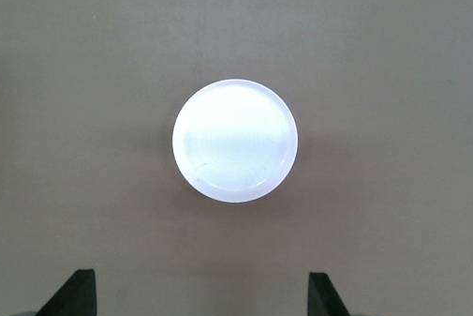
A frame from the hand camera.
How far up or down in the gripper frame must the TCP shift to be aligned with the pale round plate at [236, 132], in centimeters? Reply in plain English.
Answer: Roughly 3.9 centimeters up.
Left or right of the claw is the pale round plate at [236, 132]? Reply in plain English.
Answer: Right!
